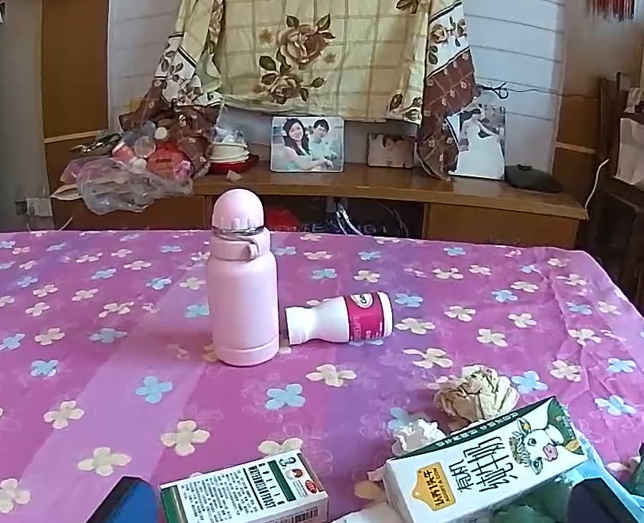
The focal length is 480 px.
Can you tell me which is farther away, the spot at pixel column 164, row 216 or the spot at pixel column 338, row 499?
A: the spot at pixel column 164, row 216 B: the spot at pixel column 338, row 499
A
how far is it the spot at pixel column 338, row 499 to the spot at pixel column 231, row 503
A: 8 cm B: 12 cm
A
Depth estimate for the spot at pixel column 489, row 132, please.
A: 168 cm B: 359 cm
A
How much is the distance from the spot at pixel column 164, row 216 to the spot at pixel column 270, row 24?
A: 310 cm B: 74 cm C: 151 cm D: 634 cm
B
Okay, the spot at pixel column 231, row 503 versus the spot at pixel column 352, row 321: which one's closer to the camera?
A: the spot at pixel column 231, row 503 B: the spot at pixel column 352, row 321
A
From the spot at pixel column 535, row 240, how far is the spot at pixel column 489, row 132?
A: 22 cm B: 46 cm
B
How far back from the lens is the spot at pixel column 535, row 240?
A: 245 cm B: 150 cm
B
